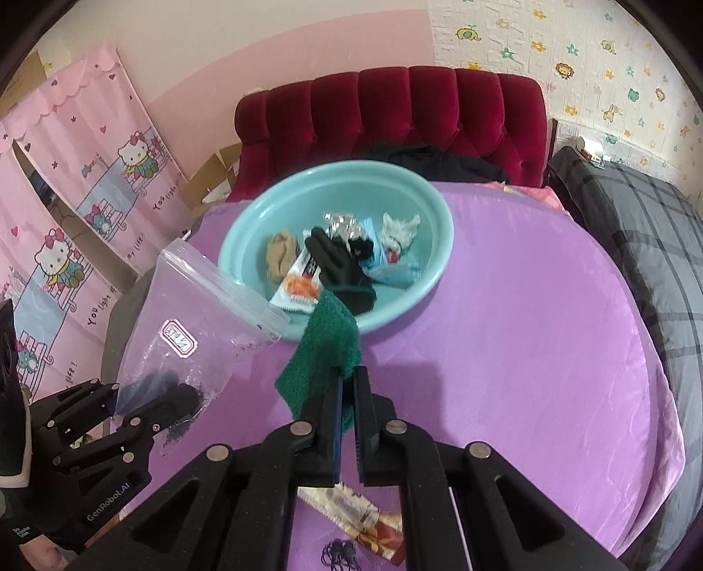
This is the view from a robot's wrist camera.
From the camera, how far is the point at (353, 526) (cm)?
=> 18.2
How far from the light blue basin at (431, 211) is the snack wrapper at (360, 514) (cm)?
=> 32.0
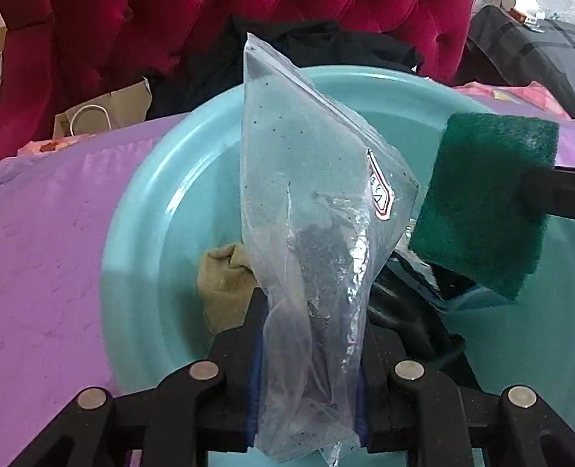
From the camera, how far is the basin at (141, 270) (cm)?
=> 16.3
How far from the basin at (141, 270) is the bag at (316, 209) (cm)?
=> 10.2
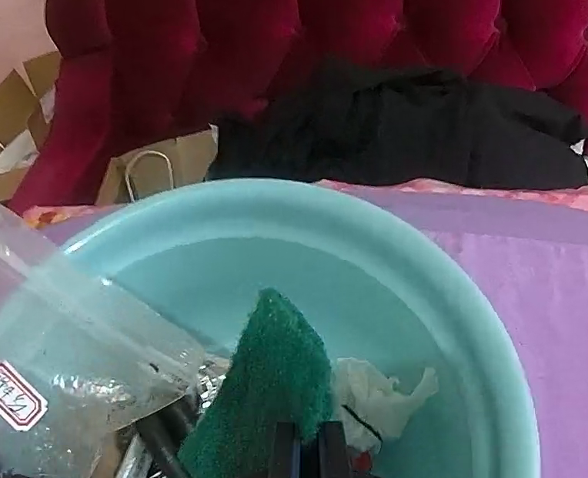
From the camera, how far is the sponge at (274, 389) (cm)?
=> 13.5
How far from the sponge at (274, 389) is the point at (42, 462) (cm)?
=> 8.9
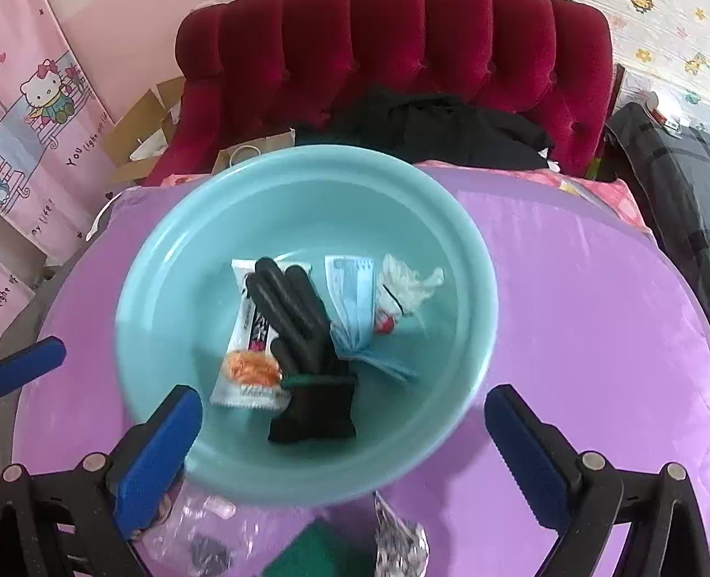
From the camera, how far is the point at (502, 327) (cm)?
=> 27.6
How far from the basin at (296, 178) is the point at (360, 35) (cm)?
=> 67.7
